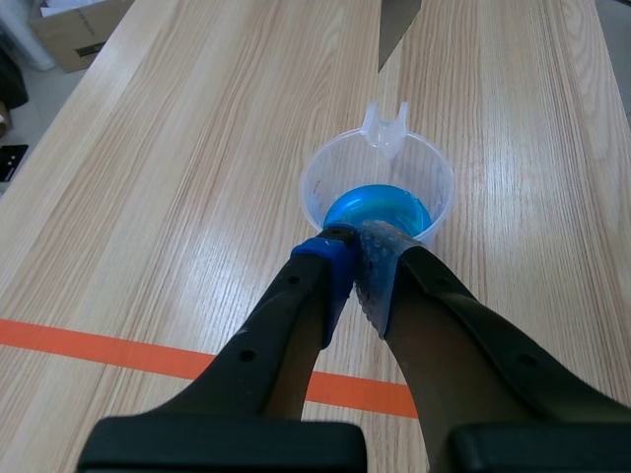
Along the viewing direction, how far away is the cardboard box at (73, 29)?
1832 mm.
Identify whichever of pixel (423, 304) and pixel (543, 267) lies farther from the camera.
Pixel (543, 267).
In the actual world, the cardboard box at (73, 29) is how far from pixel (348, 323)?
2237 mm.
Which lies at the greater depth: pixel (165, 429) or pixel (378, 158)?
Pixel (378, 158).
